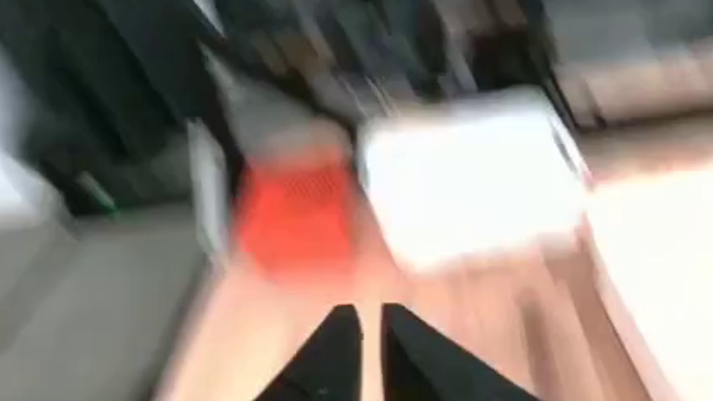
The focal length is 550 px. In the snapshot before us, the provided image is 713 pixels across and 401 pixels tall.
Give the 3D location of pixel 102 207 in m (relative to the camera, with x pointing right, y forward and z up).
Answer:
(-0.405, 0.850, -0.011)

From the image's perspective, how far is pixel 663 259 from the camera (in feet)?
1.47

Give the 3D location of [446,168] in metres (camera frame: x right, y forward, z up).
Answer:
(0.097, 0.611, 0.034)

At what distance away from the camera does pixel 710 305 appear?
1.304 feet

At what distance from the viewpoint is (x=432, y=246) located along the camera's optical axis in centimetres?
55.9

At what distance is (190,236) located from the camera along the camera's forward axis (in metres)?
0.72

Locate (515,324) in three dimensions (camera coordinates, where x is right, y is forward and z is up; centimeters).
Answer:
(13.3, 46.4, -10.4)

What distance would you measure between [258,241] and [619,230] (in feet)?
1.09

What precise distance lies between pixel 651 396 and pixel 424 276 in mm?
215

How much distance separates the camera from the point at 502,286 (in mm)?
503

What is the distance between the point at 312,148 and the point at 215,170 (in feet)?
0.43

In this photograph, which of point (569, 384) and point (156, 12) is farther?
point (156, 12)

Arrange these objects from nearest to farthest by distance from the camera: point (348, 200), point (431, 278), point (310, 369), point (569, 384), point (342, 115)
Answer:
point (310, 369)
point (569, 384)
point (431, 278)
point (348, 200)
point (342, 115)

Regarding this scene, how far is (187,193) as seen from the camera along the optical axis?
81.5cm

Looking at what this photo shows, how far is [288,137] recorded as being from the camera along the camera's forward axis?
829 millimetres

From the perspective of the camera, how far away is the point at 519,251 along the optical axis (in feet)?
1.76

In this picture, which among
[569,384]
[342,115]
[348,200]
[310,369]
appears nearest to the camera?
[310,369]

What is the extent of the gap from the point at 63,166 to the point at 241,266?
0.38 metres

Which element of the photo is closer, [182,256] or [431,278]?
[431,278]

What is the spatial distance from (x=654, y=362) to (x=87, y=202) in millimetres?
792

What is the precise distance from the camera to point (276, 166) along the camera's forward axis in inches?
26.91

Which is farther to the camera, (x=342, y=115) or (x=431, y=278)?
(x=342, y=115)

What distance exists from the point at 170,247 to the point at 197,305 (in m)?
0.17
